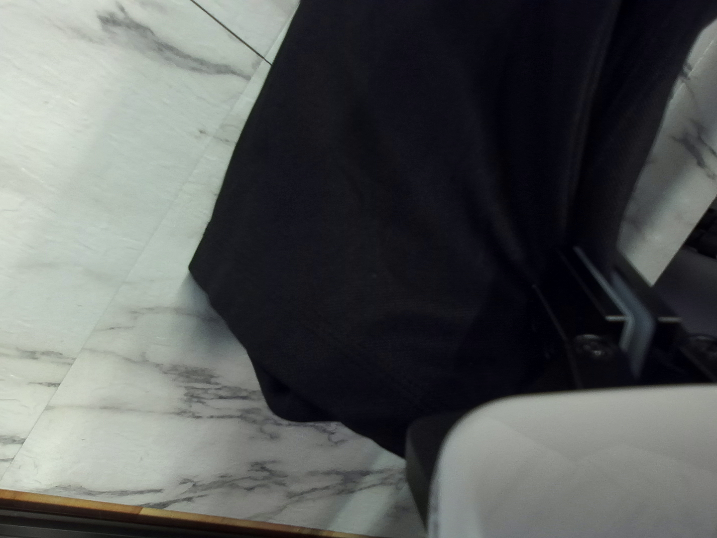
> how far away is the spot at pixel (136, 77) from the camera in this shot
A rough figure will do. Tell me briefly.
The depth of the spot at pixel (136, 77) is 248 millimetres.
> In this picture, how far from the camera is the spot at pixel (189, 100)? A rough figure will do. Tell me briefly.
The depth of the spot at pixel (189, 100) is 263 millimetres.
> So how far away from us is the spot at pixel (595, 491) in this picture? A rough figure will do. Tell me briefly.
The depth of the spot at pixel (595, 491) is 65 millimetres.
